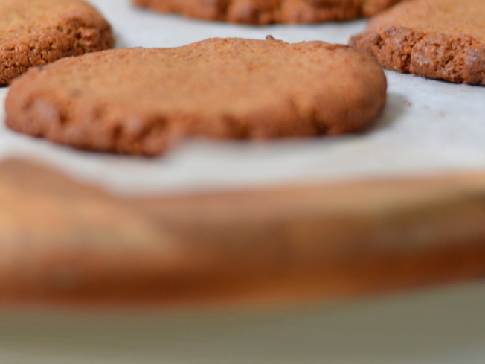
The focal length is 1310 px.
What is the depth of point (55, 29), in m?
0.30
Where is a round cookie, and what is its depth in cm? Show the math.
Position in the image: (198, 94)
Edges: (6, 105), (386, 83)
Apparent span = sqrt((386 - 6)**2 + (105 - 83)**2) = 381 px
Real span ~ 7.3 cm
Distance = focal length * real span / apparent span = 1310 * 7.3 / 381 = 25.1 cm
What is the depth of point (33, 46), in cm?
29.6
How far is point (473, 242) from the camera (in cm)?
22.1
